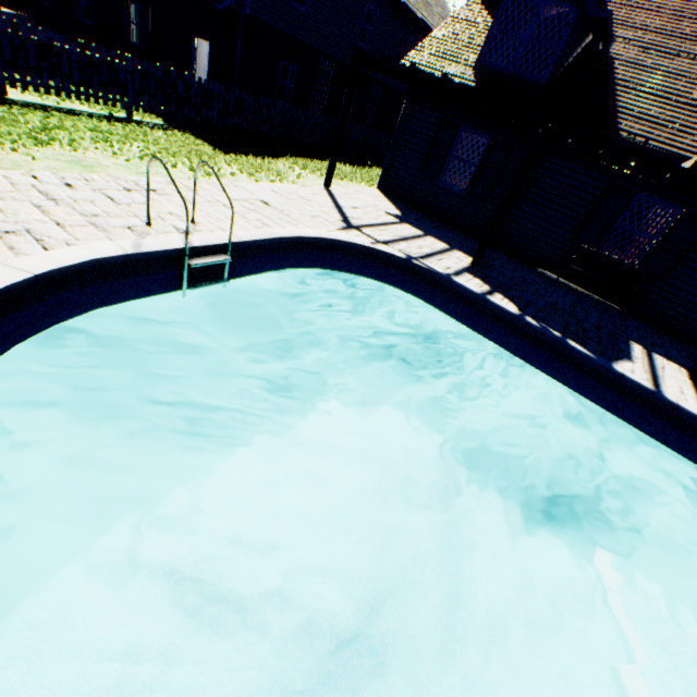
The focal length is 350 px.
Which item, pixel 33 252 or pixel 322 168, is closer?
pixel 33 252

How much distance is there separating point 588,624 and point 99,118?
13.9 m

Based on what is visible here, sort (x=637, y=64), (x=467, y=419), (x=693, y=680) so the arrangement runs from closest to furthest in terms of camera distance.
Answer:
(x=693, y=680) → (x=467, y=419) → (x=637, y=64)

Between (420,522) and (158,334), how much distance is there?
4.88 metres

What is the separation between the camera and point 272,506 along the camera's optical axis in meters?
4.86

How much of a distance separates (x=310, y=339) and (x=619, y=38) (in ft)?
39.4

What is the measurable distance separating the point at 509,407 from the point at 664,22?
12.0m

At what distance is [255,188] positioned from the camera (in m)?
7.80

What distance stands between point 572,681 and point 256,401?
5782 mm

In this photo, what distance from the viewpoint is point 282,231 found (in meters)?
6.14

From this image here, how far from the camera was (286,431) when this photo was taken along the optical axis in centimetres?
595

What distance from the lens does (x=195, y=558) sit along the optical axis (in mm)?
4102

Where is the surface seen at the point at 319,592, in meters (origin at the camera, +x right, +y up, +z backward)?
(-0.35, -2.96, -4.21)

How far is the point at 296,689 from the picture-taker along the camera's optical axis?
3.49 m

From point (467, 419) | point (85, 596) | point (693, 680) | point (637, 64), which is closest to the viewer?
point (85, 596)

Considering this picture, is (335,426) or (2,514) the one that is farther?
(335,426)

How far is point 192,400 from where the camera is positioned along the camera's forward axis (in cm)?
586

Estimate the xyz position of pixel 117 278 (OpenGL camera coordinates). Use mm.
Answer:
(-2778, 843, -4184)

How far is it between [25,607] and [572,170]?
1296 cm

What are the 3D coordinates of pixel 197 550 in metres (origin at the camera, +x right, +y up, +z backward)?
(-1.80, -2.42, -4.17)

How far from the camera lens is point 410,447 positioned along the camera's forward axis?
6.55 meters

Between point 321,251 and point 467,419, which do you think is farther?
point 467,419

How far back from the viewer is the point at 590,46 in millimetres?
9742
